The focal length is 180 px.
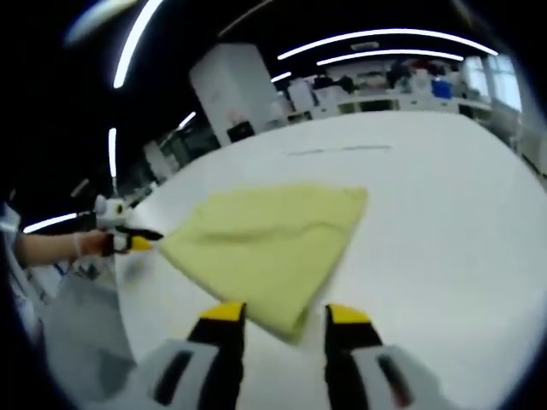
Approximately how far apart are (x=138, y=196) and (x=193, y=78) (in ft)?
11.757

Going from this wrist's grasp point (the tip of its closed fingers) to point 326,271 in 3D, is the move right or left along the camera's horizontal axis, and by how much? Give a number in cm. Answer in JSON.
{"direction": "right", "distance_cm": 3.0}

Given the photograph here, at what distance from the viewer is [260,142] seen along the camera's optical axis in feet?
2.950

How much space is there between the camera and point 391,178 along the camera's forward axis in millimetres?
237

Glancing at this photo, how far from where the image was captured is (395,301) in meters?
0.109

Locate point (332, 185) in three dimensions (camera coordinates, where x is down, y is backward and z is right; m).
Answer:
(-0.057, -0.279, 0.082)

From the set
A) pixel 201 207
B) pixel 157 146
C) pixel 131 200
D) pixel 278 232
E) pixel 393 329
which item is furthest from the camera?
pixel 157 146

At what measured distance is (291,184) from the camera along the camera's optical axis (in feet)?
1.077

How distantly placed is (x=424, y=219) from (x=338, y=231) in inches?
4.13

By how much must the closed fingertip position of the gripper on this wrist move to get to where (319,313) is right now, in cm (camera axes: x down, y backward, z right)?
(2.0, -0.1, 1.9)

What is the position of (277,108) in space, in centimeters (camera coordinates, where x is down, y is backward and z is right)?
(-166.9, -228.1, -6.1)

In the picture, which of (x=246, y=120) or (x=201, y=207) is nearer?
(x=201, y=207)

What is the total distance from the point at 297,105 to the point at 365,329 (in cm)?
262.1

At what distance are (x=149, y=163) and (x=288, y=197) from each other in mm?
5753

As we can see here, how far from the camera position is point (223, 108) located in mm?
2463

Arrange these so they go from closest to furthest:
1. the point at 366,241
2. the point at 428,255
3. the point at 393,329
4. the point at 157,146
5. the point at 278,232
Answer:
the point at 393,329, the point at 428,255, the point at 366,241, the point at 278,232, the point at 157,146

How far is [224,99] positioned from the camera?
2.347m

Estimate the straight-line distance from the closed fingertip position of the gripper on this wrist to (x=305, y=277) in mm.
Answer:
36

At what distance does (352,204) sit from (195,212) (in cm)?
34.7

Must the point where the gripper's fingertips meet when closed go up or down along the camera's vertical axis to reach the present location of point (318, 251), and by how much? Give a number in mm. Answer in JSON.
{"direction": "up", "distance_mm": 23}

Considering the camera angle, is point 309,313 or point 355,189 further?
point 355,189

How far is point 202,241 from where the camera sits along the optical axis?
0.282 metres

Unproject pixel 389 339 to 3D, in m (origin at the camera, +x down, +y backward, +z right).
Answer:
(0.084, -0.089, 0.076)

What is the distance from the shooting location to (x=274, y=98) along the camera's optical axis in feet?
9.058

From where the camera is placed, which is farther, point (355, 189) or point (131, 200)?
point (131, 200)

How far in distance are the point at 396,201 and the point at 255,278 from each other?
0.196 metres

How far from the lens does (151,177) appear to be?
165.97 inches
